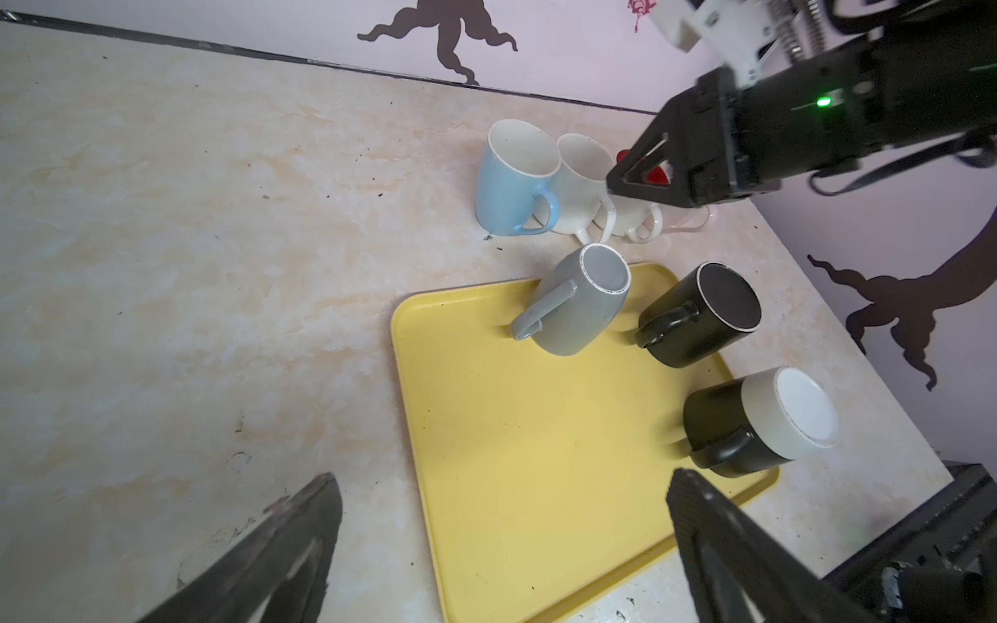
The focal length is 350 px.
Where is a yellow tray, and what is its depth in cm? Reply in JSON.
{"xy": [548, 439], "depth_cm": 32.5}
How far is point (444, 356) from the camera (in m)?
0.33
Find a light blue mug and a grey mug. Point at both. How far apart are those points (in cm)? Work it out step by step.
Light blue mug: at (517, 144), depth ~ 39.9 cm
Grey mug: at (579, 295), depth ~ 30.6 cm
Difference across the image ~ 17.0 cm
Depth difference = 39.9 - 30.6 = 9.3 cm
Straight-line distance = sqrt(difference across the image**2 + depth difference**2) = sqrt(17.0**2 + 9.3**2) = 19.4 cm
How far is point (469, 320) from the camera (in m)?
0.36
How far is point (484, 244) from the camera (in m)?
0.42
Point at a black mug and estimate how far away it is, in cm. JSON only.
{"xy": [708, 312], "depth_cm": 34.1}
